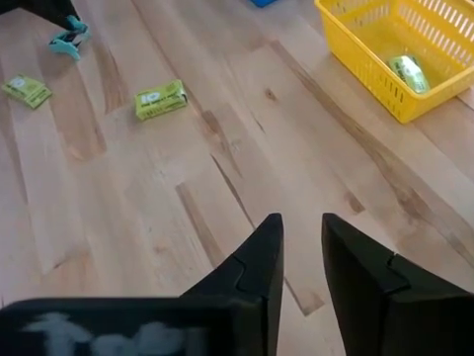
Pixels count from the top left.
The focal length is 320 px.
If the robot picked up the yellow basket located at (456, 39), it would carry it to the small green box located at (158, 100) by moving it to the left in the frame.
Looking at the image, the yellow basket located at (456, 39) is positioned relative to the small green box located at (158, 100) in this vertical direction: up.
